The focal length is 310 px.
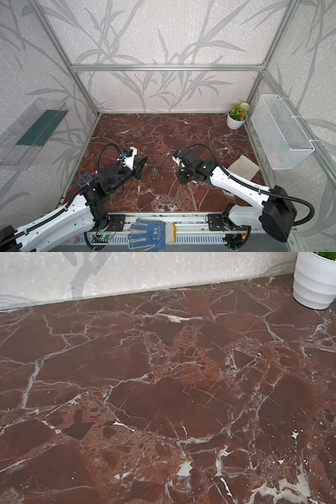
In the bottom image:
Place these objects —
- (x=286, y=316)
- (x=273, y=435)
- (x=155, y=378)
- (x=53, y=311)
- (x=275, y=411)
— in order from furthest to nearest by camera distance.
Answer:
(x=286, y=316)
(x=53, y=311)
(x=155, y=378)
(x=275, y=411)
(x=273, y=435)

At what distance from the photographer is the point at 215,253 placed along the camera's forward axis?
708mm

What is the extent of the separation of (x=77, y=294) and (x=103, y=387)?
262mm

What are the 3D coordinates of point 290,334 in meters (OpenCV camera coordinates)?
(0.242, -0.081, 0.575)

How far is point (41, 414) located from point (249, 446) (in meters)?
0.250

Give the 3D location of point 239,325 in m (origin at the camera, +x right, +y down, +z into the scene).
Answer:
(0.139, -0.094, 0.580)

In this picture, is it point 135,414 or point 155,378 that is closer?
point 135,414

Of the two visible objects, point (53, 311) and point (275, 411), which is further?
point (53, 311)

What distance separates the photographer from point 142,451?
37.5 centimetres

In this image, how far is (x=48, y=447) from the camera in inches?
14.89

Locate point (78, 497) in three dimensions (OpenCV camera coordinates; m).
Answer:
(-0.081, 0.108, 0.338)

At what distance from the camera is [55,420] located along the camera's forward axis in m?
0.403

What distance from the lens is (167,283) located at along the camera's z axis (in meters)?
0.702

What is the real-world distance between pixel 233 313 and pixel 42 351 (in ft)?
1.108

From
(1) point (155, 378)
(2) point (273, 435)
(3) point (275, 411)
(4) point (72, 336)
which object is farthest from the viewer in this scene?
(4) point (72, 336)

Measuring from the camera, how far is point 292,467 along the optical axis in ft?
1.195

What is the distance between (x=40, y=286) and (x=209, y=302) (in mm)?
304

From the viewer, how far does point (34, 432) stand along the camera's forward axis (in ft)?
1.283

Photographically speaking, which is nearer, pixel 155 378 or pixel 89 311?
pixel 155 378

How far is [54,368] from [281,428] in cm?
31.8

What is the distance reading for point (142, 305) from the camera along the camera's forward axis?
1.975ft

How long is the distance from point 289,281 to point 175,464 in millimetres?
586

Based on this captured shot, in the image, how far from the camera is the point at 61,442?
383mm
